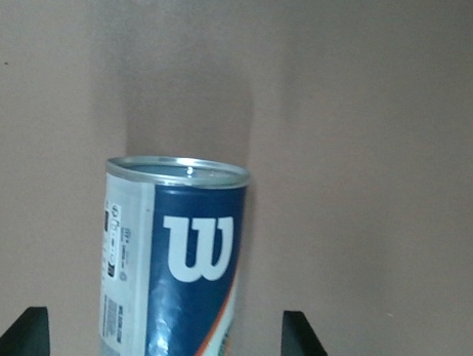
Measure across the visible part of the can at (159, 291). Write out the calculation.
True span ≈ 6.6 cm
Endpoints: (101, 289), (234, 295)
Span in pixels = sqrt((234 - 101)^2 + (295 - 289)^2) = 133 px
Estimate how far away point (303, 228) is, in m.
0.246
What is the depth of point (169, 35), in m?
0.233
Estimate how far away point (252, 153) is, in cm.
24.1
